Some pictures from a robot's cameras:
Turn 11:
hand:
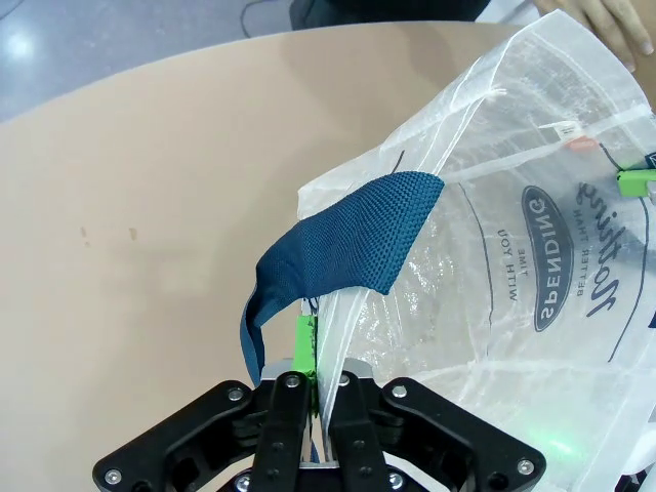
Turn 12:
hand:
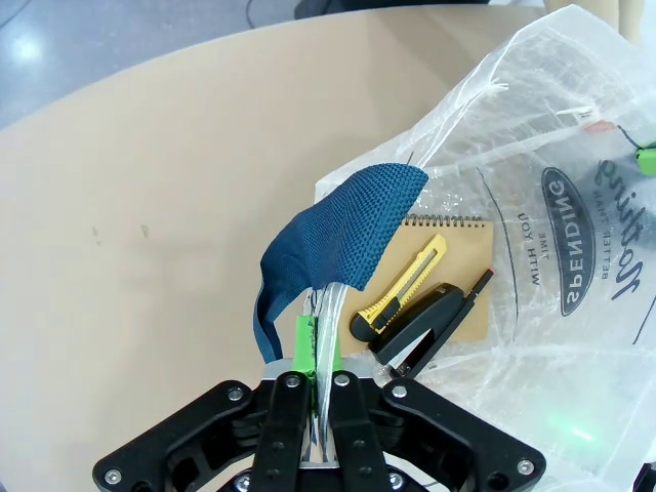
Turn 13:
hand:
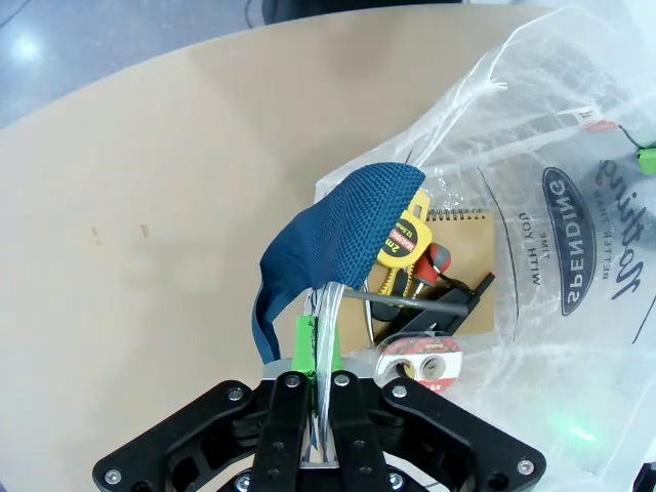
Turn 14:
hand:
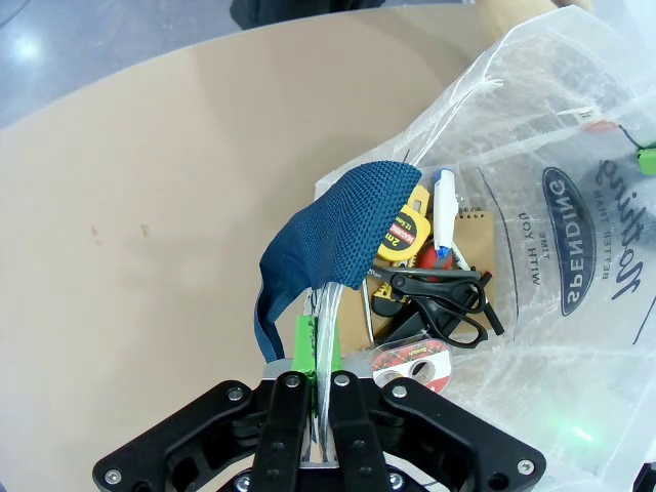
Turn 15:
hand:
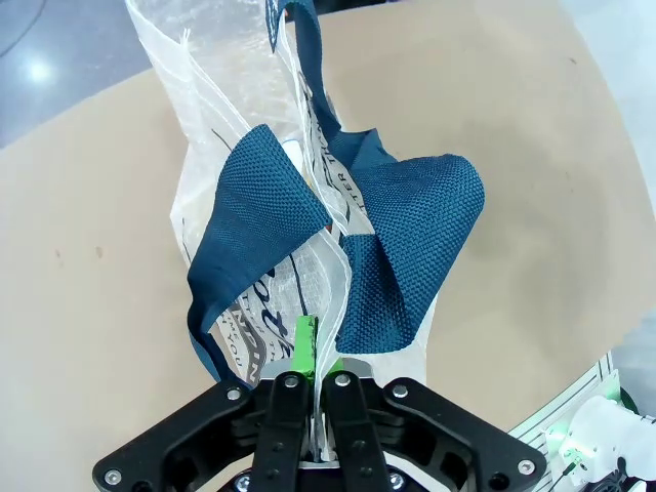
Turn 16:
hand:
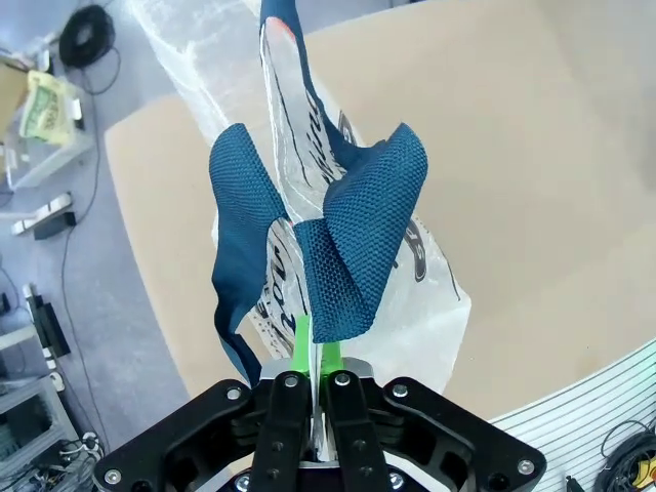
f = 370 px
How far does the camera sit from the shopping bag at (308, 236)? 0.109 metres.
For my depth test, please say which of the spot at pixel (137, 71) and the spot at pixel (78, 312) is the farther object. The spot at pixel (78, 312).
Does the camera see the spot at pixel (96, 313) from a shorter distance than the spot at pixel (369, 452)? No.
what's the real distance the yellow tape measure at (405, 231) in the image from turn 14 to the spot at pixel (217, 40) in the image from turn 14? 0.335 metres.
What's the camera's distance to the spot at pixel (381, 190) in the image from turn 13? 0.124 metres.
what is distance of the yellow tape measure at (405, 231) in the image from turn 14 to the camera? 0.321 metres.
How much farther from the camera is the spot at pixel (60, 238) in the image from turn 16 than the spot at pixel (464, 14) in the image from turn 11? 0.946 metres.
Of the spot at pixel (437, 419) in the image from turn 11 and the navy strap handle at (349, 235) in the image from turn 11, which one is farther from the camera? The navy strap handle at (349, 235) in the image from turn 11.
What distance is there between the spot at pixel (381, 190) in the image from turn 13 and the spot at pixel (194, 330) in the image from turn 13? 0.312 metres.
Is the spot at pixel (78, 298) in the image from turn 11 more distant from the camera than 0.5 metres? No.
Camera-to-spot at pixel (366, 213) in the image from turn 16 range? 0.107 metres.
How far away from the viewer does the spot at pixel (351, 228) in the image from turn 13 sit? 0.125 metres.
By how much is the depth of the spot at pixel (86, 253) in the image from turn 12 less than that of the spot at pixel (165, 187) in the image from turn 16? 0.078 metres.
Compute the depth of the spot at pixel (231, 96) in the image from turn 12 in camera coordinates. 0.406 metres.
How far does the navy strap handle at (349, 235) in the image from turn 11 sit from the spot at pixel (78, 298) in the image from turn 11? 0.357 metres.
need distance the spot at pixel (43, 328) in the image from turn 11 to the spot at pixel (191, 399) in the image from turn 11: 0.188 metres.
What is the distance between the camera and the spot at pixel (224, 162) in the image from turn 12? 0.398 metres.
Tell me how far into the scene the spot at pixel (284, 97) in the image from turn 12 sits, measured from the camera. 0.419 metres.
